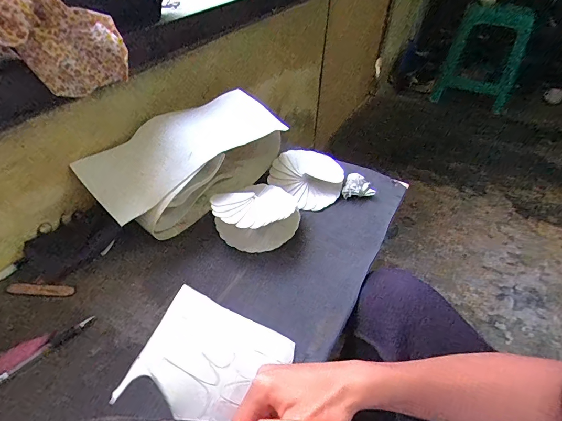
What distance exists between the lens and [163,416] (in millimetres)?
318

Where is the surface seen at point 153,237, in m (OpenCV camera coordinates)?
(-0.200, 0.042, 0.560)

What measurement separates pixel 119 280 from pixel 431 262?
942 mm

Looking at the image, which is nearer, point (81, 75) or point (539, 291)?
point (81, 75)

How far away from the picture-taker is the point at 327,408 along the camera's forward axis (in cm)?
30.5

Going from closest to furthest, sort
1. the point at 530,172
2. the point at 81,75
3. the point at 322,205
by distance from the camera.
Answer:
the point at 81,75 < the point at 322,205 < the point at 530,172

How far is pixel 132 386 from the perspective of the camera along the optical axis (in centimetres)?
31.5

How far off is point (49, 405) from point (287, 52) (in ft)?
3.180

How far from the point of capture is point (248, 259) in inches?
21.62

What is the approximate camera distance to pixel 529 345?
3.060 ft

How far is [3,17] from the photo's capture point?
38.1 cm

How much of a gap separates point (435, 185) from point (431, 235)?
274 millimetres

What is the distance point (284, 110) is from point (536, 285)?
3.164 ft

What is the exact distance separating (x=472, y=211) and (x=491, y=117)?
0.579m

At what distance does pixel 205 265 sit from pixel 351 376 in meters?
0.282

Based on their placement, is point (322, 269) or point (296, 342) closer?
point (296, 342)

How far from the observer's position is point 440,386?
347 mm

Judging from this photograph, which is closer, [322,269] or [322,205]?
[322,269]

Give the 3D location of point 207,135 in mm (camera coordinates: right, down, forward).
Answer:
(-124, -126, 602)

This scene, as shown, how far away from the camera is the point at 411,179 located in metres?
1.462

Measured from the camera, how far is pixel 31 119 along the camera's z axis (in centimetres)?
48.1

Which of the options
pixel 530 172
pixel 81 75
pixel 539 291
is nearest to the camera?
pixel 81 75

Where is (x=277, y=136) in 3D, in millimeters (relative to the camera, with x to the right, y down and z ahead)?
(-7, -138, 665)
